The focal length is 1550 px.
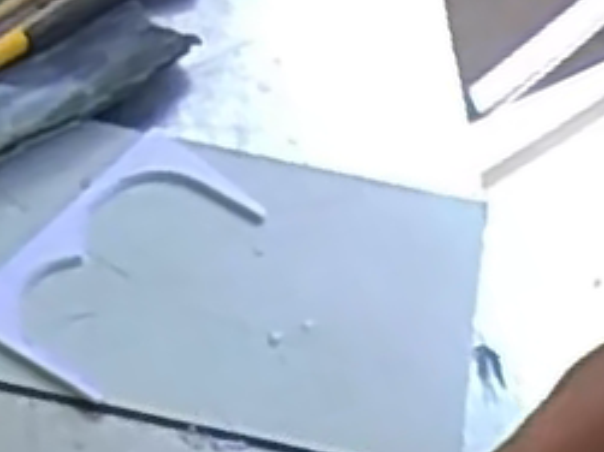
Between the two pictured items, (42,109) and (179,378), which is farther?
(42,109)

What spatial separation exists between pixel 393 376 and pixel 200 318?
0.078 meters

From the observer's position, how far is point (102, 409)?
582 mm

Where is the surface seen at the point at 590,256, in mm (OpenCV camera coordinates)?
(272, 29, 1527)

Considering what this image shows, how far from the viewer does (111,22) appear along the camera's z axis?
71.1 cm

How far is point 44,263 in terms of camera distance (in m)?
0.618

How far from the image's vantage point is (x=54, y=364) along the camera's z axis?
1.934 feet

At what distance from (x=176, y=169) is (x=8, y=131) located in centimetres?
7.4

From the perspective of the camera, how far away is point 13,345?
59.1 centimetres

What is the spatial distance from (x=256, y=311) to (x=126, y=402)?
2.72 inches

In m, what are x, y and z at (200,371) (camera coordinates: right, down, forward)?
(-0.039, 0.056, 0.600)

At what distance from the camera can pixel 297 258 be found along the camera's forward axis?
640 mm

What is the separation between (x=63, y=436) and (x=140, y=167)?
0.136m

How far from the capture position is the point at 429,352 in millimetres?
618

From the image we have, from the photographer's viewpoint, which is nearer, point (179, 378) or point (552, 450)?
point (552, 450)

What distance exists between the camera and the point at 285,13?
1043 millimetres

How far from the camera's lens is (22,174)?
2.096 feet

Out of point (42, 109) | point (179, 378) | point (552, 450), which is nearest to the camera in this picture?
point (552, 450)

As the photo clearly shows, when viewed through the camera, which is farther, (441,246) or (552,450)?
(441,246)

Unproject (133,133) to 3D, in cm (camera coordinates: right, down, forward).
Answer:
(-7.2, -4.0, 66.8)

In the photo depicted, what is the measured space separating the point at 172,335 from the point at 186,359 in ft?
0.043

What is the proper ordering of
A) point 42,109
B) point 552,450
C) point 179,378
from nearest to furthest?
point 552,450, point 179,378, point 42,109

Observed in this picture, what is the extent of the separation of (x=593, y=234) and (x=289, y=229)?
36.64 inches
